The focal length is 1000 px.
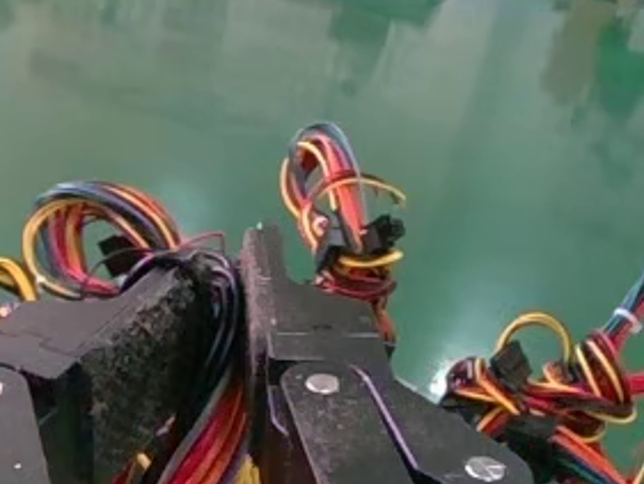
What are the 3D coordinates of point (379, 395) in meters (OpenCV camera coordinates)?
(0.006, 0.018, 0.118)

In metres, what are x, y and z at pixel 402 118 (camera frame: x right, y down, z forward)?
(0.259, -0.425, 3.530)

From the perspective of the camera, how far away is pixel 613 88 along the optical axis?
422.0 cm

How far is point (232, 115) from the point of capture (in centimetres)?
324.4

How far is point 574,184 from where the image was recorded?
3.341 meters

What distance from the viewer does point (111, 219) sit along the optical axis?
1.638ft

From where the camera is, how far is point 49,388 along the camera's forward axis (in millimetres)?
121

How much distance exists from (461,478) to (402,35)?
427.1 cm

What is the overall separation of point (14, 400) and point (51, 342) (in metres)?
0.018

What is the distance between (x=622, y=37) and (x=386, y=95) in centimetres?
166.9

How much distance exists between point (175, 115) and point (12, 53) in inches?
25.39

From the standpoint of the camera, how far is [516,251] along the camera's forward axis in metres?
2.890

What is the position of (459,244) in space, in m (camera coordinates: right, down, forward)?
(0.364, 0.007, 2.863)

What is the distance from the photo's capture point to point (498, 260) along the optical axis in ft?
9.306

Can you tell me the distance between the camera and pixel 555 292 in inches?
107.87

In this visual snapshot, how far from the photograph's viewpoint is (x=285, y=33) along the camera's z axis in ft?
13.174
